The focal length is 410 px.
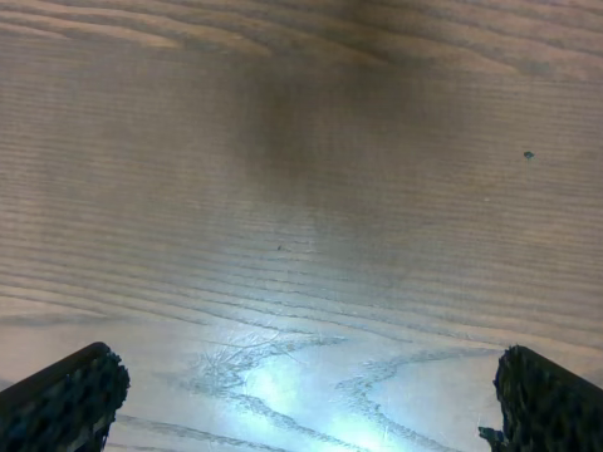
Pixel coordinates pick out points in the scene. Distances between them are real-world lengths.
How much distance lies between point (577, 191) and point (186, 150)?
10.05 inches

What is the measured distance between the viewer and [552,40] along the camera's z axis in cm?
25.8

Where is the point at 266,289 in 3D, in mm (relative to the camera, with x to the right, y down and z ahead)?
(-22, 41, 266)

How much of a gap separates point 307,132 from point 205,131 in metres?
0.07

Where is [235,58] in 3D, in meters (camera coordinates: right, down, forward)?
(-0.043, -0.109, 0.265)

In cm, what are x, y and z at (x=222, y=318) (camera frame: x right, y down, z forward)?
(-5.1, 6.0, 26.7)

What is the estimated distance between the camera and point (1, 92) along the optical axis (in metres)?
0.27

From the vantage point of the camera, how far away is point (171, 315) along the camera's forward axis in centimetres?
26.9

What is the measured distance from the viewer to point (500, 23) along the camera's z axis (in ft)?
0.85

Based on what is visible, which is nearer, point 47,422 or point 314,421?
point 47,422

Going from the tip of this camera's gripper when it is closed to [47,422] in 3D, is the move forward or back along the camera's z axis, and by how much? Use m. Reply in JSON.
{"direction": "back", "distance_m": 0.020}

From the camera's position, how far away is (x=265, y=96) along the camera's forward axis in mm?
264

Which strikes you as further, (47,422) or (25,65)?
(25,65)

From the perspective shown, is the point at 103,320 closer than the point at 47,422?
No

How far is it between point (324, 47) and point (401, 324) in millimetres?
187

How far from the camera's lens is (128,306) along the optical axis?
0.27 meters

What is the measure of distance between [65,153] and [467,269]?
273mm

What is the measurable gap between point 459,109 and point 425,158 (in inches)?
1.52

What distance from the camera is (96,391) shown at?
3.59 inches

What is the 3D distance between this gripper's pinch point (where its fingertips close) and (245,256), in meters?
0.18

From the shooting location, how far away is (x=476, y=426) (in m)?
0.26

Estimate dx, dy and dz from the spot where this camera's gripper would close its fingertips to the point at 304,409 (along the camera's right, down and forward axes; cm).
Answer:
(0.1, 8.7, 17.2)

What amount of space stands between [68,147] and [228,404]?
0.652ft

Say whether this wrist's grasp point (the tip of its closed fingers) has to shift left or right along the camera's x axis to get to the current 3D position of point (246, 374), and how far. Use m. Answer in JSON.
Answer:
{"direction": "left", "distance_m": 0.037}

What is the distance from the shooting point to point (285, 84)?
26.4 centimetres
